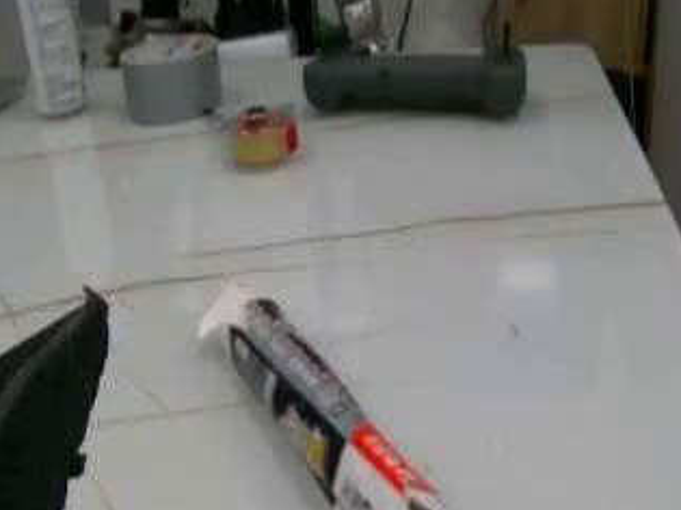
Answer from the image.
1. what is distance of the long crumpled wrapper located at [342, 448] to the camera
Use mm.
It's 280 mm away.
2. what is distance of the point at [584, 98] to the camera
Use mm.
It's 674 mm away.
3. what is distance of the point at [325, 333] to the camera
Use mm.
It's 400 mm away.
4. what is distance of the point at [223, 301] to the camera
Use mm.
It's 394 mm away.
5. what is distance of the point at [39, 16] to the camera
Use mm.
It's 740 mm away.
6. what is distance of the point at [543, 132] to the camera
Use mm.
It's 610 mm away.
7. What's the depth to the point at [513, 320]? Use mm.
The point at [513, 320] sits about 394 mm away.
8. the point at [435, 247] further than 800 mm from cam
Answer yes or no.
no
